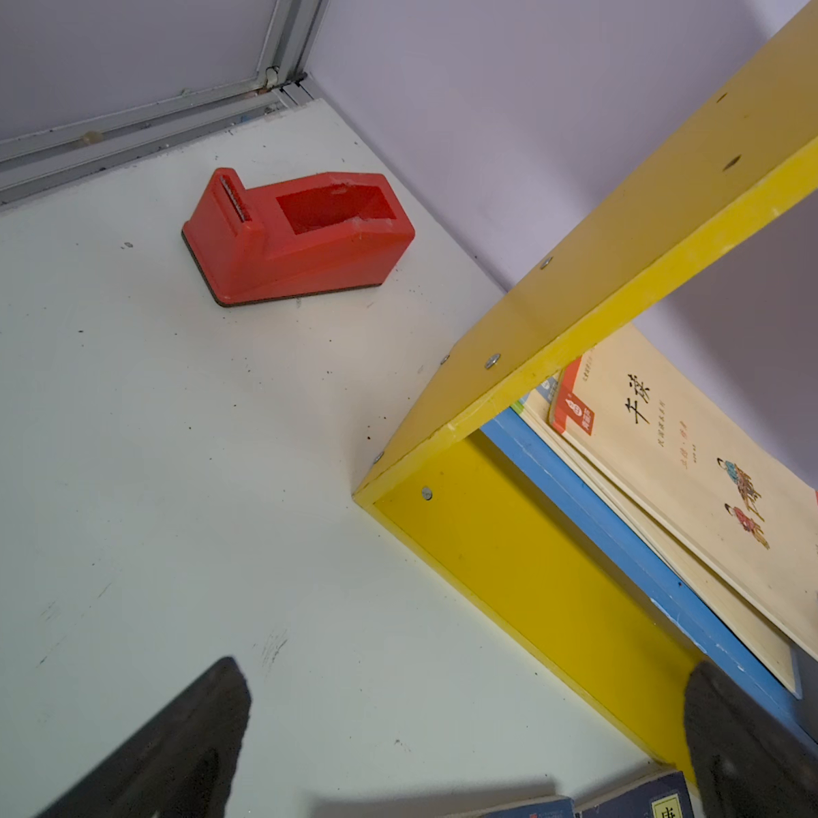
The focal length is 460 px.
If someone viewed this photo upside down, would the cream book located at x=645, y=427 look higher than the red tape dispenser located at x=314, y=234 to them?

yes

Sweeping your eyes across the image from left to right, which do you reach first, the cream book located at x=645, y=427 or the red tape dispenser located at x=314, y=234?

the red tape dispenser

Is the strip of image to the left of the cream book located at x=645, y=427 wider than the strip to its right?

yes

